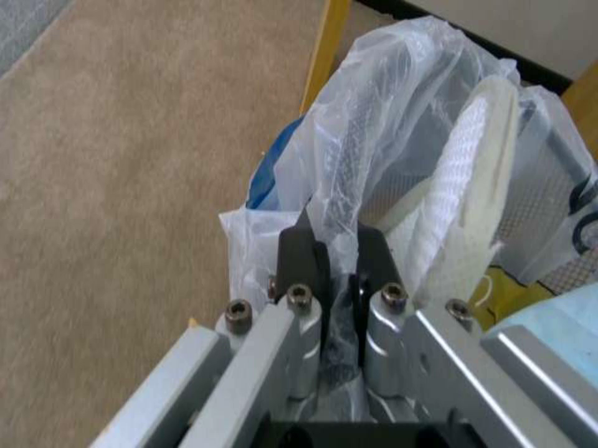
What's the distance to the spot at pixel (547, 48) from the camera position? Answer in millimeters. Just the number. 938
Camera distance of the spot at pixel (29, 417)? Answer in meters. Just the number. 0.367
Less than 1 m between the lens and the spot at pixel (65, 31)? yes
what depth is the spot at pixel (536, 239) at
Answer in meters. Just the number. 0.195
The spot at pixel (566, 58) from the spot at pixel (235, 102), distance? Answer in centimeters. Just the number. 103.6
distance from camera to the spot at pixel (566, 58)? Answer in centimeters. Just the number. 94.6
